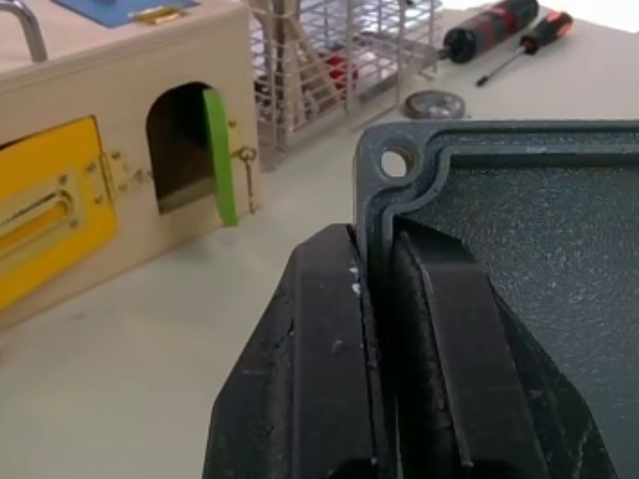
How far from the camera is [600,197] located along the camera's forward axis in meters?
0.106

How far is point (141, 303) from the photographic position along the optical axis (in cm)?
37.5

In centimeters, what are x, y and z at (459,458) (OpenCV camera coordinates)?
(1.1, 1.8, 6.0)

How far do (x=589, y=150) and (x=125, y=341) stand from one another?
0.294m

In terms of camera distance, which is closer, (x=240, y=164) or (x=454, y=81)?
(x=240, y=164)

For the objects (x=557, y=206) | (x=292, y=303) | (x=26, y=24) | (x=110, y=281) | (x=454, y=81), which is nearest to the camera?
(x=292, y=303)

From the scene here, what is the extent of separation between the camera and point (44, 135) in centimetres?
32.0

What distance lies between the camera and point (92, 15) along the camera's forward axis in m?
0.363

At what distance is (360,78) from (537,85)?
0.552 feet

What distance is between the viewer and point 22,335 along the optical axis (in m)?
0.355

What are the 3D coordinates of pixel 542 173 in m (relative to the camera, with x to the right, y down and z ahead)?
(0.033, -0.010, 0.106)

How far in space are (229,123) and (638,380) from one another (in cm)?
31.7

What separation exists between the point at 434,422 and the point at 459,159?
4.5cm

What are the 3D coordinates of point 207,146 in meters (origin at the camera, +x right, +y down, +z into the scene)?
(-0.062, -0.052, 0.392)

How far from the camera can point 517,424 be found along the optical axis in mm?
63

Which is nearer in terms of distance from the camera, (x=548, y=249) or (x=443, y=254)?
(x=443, y=254)

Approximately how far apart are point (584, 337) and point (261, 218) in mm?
336

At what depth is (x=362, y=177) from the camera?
0.093 meters

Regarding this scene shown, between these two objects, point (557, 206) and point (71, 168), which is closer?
point (557, 206)

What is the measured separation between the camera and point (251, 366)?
7.0 centimetres

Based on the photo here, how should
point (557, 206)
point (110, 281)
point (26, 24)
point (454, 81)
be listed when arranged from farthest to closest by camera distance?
point (454, 81) > point (110, 281) > point (26, 24) > point (557, 206)

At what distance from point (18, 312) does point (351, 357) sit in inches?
12.92

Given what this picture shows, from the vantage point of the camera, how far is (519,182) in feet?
0.347
